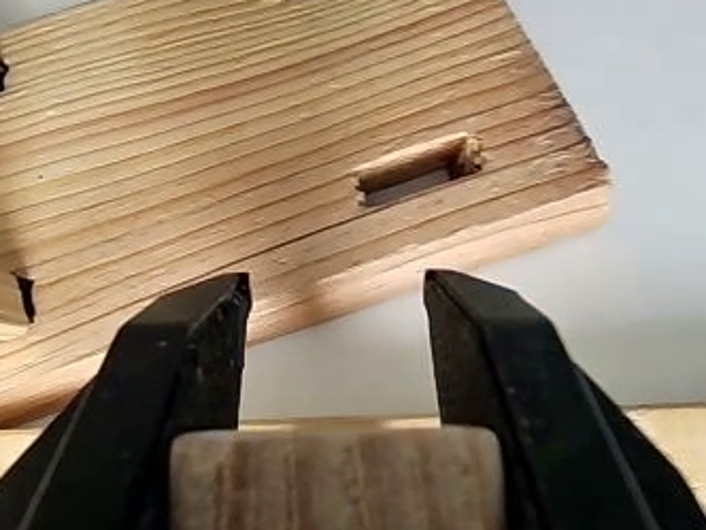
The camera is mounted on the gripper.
How far away from the viewer does the wooden bar at <339, 497> sit in millimeters? Tell me briefly.
The depth of the wooden bar at <339, 497> is 62 mm.
Is pixel <398, 94> located more distant from the camera compared to pixel <122, 354>?
Yes.
Find which of pixel <226, 324> and pixel <326, 290> lies farther from the camera. Tell me briefly.
Ranking pixel <226, 324> and pixel <326, 290> by depth, the farther comes out as pixel <326, 290>.
Judging from the image, how far is pixel <398, 135> from the wooden bar at <339, 497> in millimeters? Tell me briefly.
The straight-line distance between pixel <398, 135> and the wooden bar at <339, 497> is 140 mm.
Please tell me the depth of pixel <137, 181> as seen from the camera. Answer in millimeters. Tell me briefly.
Pixel <137, 181> appears at a camera distance of 188 mm.
Camera distance of pixel <398, 135> in millimeters? Tell me briefly.
The range from the camera to pixel <398, 135> is 188 mm.
